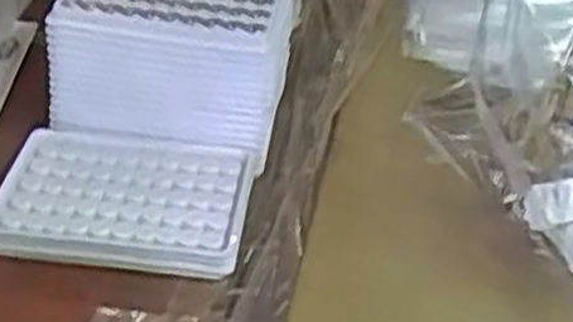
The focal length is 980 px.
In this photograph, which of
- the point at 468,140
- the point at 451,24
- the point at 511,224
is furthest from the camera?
the point at 451,24

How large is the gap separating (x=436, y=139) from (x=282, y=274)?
0.365 ft

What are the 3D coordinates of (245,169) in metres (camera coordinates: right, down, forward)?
(-0.023, 0.005, 0.545)

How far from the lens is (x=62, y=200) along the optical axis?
1.693ft

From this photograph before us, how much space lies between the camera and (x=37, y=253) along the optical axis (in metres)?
0.49

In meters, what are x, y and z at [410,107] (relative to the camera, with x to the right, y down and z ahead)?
(0.070, -0.030, 0.547)

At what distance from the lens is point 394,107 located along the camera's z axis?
1.806 feet

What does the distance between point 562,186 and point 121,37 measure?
253 mm

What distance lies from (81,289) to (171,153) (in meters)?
0.10

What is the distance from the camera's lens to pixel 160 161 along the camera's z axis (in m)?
0.55

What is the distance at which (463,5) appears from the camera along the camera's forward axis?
63.6 cm

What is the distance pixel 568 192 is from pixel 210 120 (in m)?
0.21

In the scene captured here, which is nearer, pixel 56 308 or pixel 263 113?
pixel 56 308

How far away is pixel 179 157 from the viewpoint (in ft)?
1.79

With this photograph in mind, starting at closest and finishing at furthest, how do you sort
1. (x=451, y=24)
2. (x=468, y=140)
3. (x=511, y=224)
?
(x=511, y=224) → (x=468, y=140) → (x=451, y=24)

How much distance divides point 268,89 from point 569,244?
7.65 inches

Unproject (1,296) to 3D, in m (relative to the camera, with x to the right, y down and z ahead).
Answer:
(-0.142, 0.067, 0.484)

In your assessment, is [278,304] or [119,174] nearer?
[278,304]

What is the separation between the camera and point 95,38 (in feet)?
1.77

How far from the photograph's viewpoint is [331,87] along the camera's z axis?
0.60 metres

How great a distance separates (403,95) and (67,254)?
0.684 ft

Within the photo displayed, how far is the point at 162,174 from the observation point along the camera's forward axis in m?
0.54
